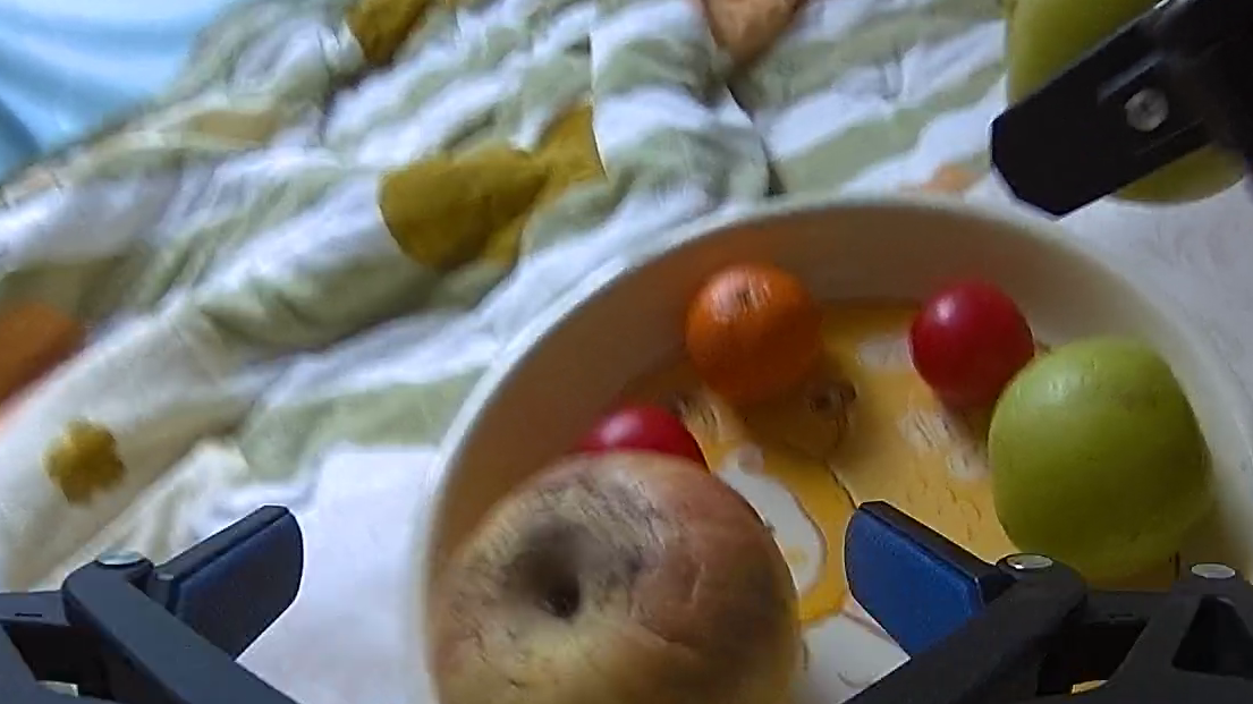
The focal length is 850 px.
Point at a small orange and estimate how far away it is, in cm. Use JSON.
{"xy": [752, 319], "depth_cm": 20.8}
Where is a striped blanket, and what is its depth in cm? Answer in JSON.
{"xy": [141, 339], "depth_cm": 58.7}
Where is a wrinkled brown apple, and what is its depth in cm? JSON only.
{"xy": [619, 600], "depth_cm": 13.1}
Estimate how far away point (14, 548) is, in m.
0.508
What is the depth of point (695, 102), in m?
0.588
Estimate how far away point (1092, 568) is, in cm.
14.0
